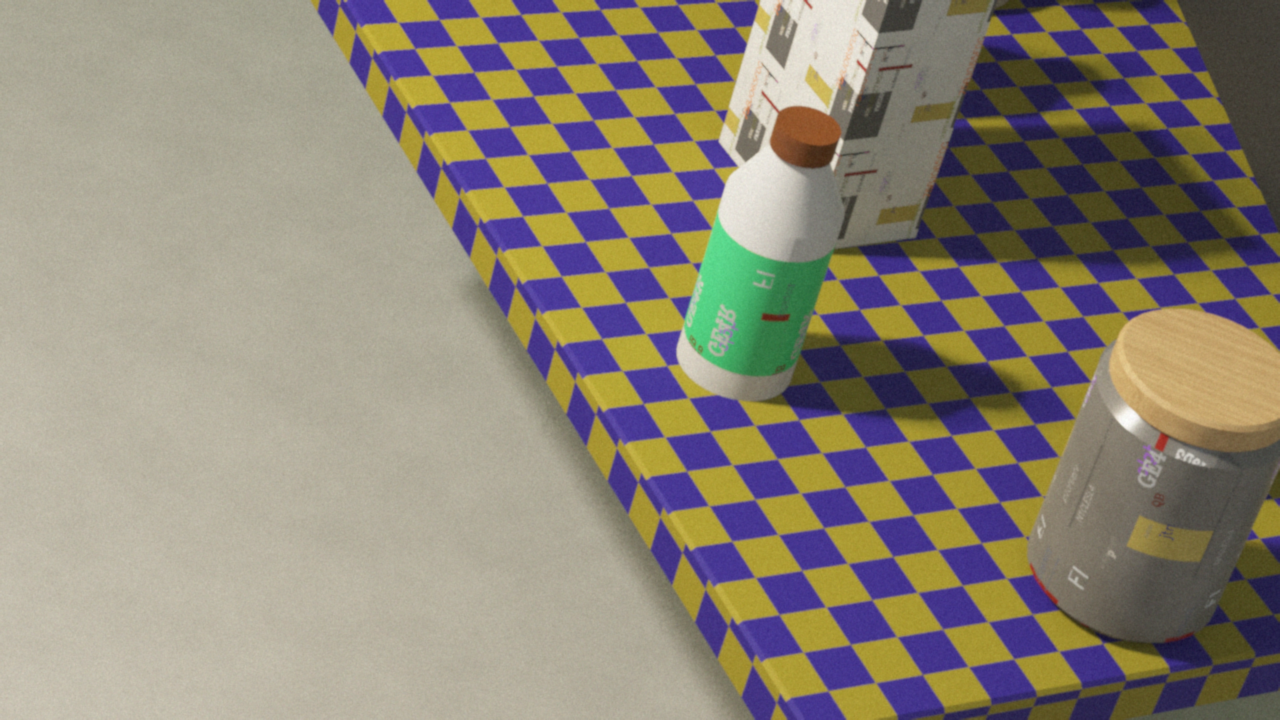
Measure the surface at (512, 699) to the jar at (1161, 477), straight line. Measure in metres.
Approximately 0.89m
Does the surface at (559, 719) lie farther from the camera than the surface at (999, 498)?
Yes
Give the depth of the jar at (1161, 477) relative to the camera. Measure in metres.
Approximately 1.45m
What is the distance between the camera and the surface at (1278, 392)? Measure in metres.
Approximately 1.46m
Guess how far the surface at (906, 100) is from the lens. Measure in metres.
Approximately 1.65m
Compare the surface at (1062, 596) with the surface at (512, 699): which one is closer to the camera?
The surface at (1062, 596)
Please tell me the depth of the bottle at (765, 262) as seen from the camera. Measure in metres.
Approximately 1.54m
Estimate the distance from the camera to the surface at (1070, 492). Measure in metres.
Approximately 1.49m
